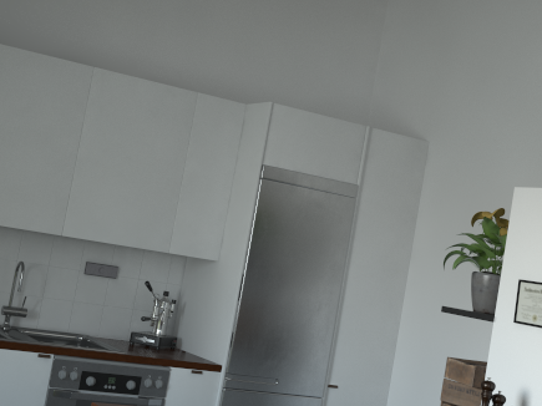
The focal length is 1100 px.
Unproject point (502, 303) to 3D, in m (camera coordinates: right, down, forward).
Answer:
(0.99, 0.43, 4.67)

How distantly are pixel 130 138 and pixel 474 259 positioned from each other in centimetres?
205

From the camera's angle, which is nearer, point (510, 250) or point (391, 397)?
point (510, 250)

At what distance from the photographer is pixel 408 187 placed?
21.2 feet

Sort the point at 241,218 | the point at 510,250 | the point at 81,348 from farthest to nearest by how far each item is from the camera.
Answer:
the point at 241,218, the point at 81,348, the point at 510,250

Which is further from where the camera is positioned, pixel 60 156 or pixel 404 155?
pixel 404 155

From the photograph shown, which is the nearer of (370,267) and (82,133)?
(82,133)

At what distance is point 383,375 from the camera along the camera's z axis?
6.43 metres

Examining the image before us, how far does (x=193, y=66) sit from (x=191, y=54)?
0.08 metres

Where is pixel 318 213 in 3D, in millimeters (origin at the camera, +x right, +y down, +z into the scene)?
(266, 59, 6170)

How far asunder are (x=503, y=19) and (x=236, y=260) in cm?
200

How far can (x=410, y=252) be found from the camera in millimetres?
6488

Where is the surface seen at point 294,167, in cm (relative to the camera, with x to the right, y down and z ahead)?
(13, -20, 612)

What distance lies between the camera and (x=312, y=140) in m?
6.17

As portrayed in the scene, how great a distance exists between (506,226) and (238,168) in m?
1.76

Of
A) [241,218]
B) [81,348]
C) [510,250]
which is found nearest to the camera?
[510,250]

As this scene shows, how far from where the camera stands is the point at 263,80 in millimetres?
6860

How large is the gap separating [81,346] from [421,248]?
1.99 meters

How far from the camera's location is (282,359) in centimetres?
610

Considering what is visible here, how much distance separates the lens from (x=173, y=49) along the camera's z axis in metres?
6.59

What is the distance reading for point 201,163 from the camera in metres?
6.19

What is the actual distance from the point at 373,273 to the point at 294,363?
0.70m

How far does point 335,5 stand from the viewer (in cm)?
707
